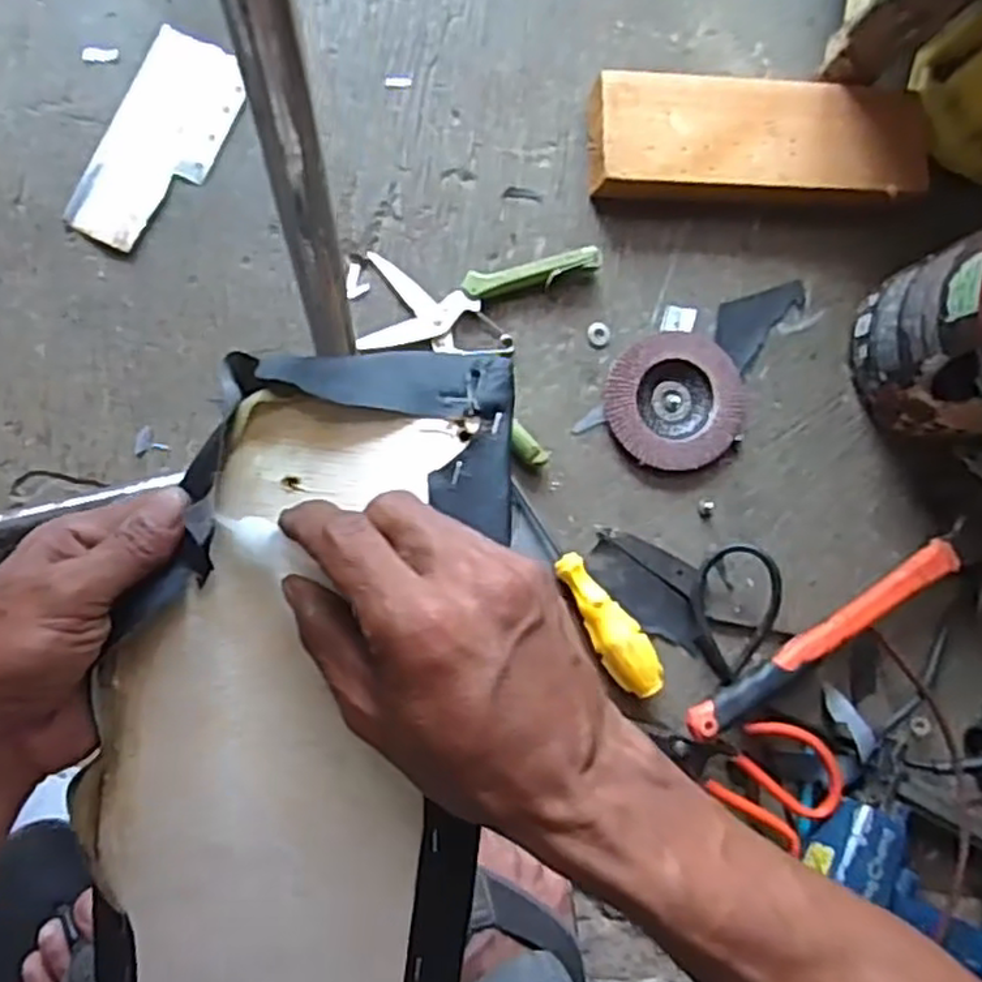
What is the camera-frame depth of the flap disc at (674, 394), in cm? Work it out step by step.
Edge pixels: (602, 406), (745, 407)
Actual size parallel to the image plane ≈ 10.1 cm
Apparent size = √((745 − 602)² + (407 − 406)²) = 143 px
Focal length ≈ 840 px
Distance = focal length × actual size / apparent size = 840 × 10.1 / 143 = 59.3 cm
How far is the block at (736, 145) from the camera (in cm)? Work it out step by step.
Edge pixels: (587, 132), (928, 145)
Actual size parallel to the image plane ≈ 24.4 cm
Apparent size = √((928 − 587)² + (145 − 132)²) = 341 px
Distance = focal length × actual size / apparent size = 840 × 24.4 / 341 = 60.1 cm
